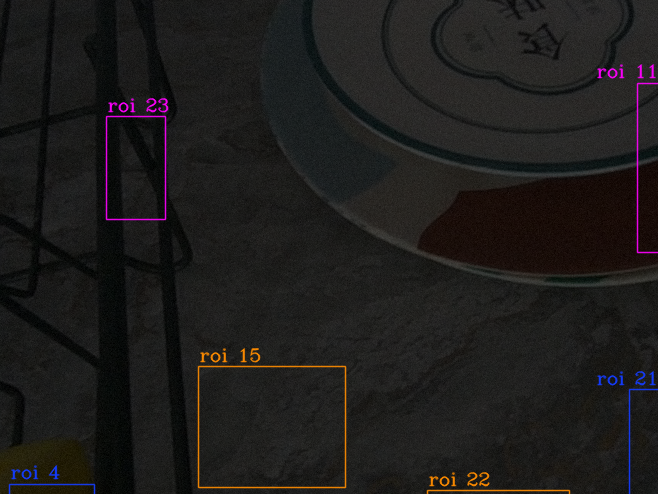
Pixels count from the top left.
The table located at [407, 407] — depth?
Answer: roughly 0.210 m
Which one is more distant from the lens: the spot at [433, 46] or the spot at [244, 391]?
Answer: the spot at [433, 46]
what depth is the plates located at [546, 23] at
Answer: roughly 0.255 m
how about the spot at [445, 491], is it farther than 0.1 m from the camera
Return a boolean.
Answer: true
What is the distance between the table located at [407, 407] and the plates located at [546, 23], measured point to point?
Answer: roughly 0.175 m
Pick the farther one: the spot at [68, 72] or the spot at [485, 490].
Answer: the spot at [68, 72]
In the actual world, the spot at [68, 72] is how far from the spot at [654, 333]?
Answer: roughly 0.311 m
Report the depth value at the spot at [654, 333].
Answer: roughly 0.206 m
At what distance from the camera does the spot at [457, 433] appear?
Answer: roughly 0.202 m
